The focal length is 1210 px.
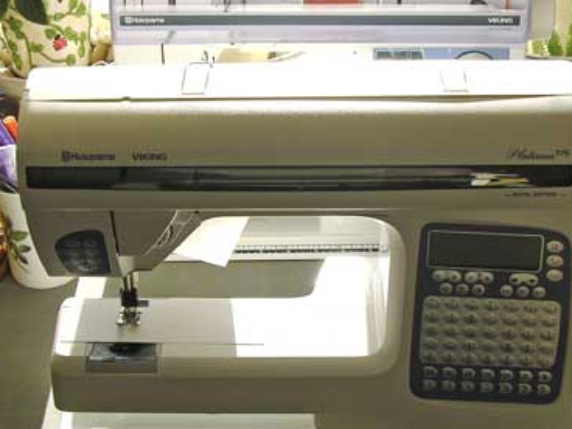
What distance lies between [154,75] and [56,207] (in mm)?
121

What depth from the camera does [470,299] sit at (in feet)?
3.05

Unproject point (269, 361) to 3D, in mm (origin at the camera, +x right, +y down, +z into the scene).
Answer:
(-12, 116, 962)

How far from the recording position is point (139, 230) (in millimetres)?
912

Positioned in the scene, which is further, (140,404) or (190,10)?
(190,10)

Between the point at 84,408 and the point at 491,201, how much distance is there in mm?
364

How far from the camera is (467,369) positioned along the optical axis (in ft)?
3.13

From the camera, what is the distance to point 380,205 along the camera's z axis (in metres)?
0.89

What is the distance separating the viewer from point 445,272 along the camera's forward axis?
36.2 inches

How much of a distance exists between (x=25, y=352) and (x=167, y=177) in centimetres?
33

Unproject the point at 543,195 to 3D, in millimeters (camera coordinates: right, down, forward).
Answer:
(189, -14, 880)

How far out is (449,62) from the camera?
921 mm

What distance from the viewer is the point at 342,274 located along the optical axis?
1043 millimetres

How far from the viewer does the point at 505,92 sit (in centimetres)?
88

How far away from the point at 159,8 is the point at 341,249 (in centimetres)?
33

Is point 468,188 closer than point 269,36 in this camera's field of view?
Yes

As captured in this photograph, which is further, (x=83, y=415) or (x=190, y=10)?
(x=190, y=10)

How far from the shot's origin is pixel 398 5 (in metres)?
1.22

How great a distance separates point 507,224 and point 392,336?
5.1 inches

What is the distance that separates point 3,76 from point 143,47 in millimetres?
222

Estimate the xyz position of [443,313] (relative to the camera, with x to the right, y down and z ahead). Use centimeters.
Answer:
(12, 8, 94)
